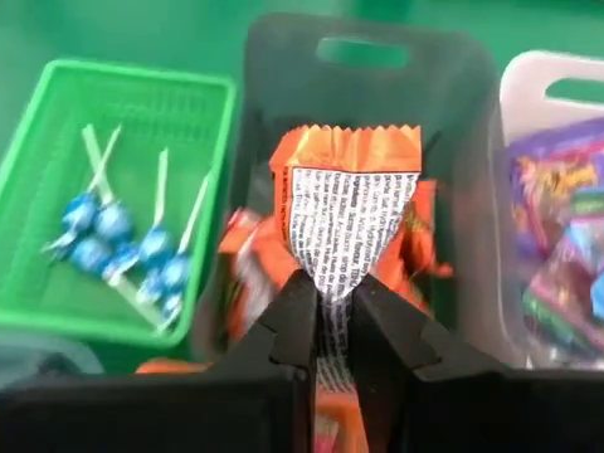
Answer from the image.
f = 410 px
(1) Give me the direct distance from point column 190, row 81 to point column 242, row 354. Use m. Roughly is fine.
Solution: 0.21 m.
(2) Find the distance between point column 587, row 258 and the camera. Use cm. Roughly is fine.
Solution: 23 cm.
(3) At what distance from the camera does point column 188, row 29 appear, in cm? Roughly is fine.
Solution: 33 cm.
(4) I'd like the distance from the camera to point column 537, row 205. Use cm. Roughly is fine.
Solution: 26 cm.
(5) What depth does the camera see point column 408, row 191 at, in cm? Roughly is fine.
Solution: 9 cm.
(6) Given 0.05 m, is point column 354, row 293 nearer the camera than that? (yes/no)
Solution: No.
